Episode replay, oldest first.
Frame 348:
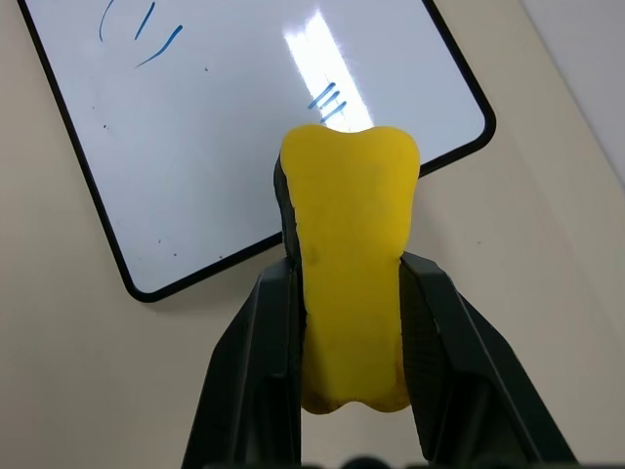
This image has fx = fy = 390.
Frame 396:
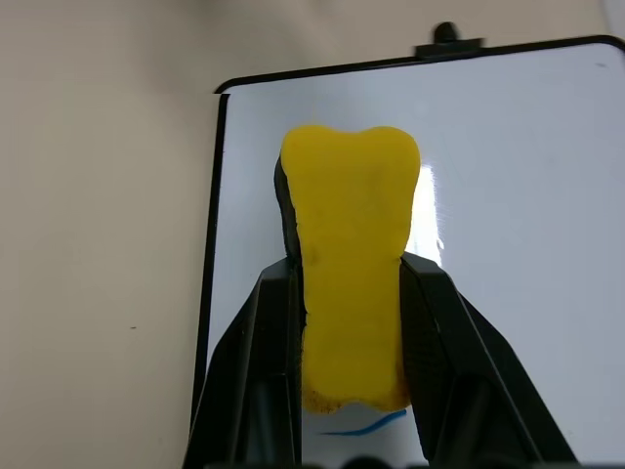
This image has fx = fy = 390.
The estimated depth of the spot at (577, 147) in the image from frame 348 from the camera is 0.229 m.
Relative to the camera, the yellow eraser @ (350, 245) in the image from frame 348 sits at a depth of 0.089 m.
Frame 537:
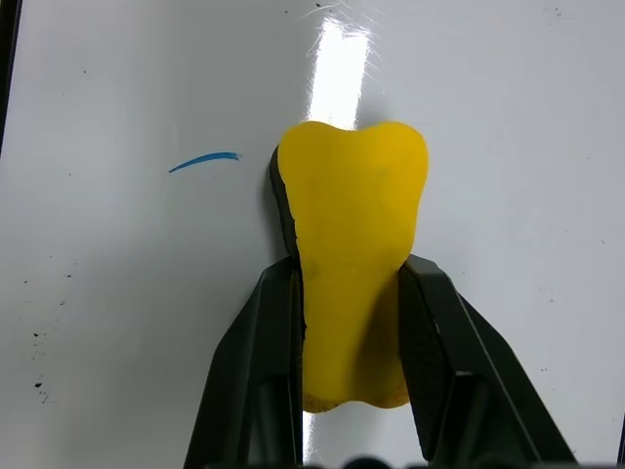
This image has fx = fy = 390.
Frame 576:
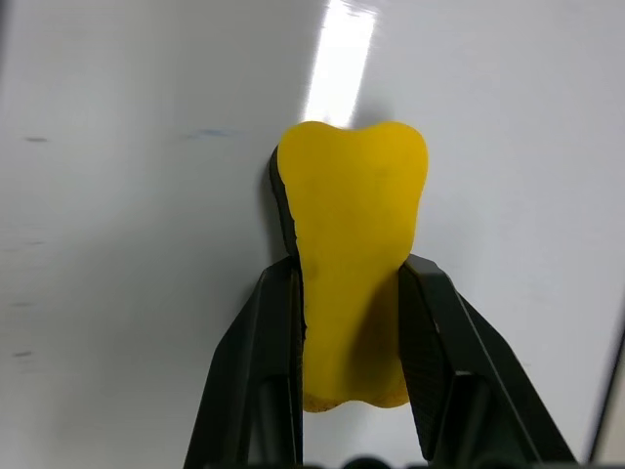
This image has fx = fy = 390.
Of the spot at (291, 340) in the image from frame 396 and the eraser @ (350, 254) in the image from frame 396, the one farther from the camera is the eraser @ (350, 254) in the image from frame 396.
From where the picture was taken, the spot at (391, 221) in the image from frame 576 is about 0.086 m away.
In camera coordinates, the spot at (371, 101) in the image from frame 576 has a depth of 0.106 m.
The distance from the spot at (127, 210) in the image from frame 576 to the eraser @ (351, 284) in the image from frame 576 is 0.059 m.
